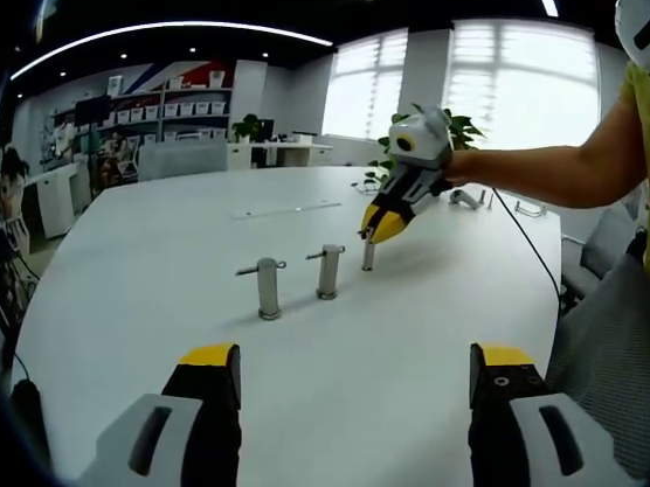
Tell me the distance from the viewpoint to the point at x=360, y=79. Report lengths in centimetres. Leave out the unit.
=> 327.6
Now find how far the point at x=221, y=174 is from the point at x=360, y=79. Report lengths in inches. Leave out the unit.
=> 134.2
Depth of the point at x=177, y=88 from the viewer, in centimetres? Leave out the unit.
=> 357.3
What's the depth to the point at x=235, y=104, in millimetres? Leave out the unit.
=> 4467
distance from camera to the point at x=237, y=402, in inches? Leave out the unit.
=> 3.2
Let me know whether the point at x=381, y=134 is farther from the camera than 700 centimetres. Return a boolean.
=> false
